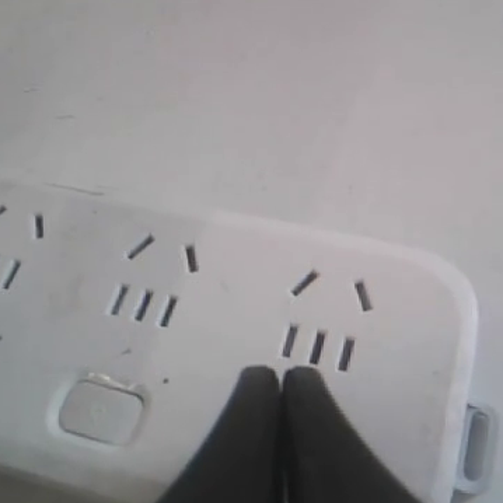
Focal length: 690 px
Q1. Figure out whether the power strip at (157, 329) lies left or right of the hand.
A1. Left!

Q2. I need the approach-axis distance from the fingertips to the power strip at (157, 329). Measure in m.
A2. The power strip at (157, 329) is 0.025m ahead.

